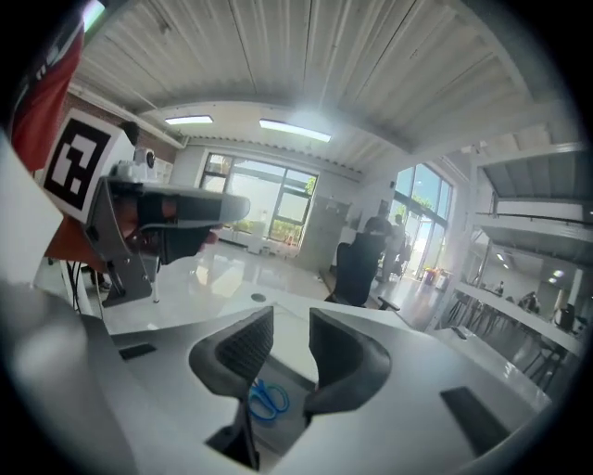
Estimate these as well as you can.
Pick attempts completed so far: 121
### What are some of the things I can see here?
Gripper jaws, scissors, a black chair, windows, ceiling lights

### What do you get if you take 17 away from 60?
It's 43

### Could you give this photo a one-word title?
Workshop

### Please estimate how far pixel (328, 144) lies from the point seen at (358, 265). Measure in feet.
The distance is about 9.3 ft.

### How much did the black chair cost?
I can't tell the chair's price from a photo.

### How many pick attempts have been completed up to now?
So far, 121 pick attempts have been completed.

